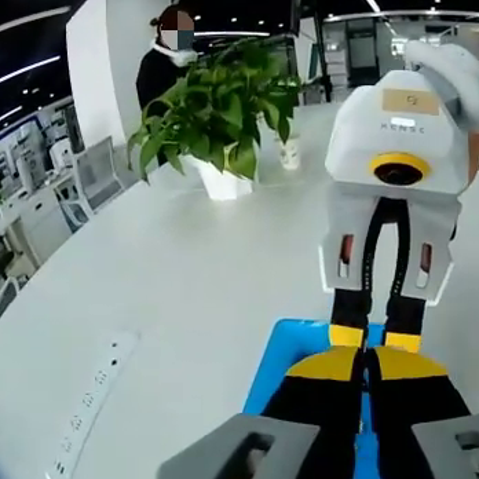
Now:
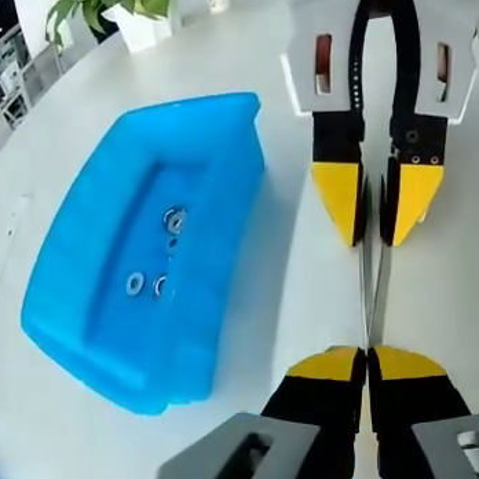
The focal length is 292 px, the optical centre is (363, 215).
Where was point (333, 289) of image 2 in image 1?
hidden
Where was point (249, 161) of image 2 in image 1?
hidden
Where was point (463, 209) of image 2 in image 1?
out of view
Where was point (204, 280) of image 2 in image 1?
hidden
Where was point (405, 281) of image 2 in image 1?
out of view
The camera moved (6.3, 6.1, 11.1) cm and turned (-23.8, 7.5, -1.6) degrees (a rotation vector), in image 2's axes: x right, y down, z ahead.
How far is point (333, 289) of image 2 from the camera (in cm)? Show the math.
In image 1: hidden, so can't triangulate
Estimated depth ≈ 14.0 cm
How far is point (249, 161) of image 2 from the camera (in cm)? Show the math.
In image 1: hidden, so can't triangulate
Estimated depth ≈ 15.4 cm
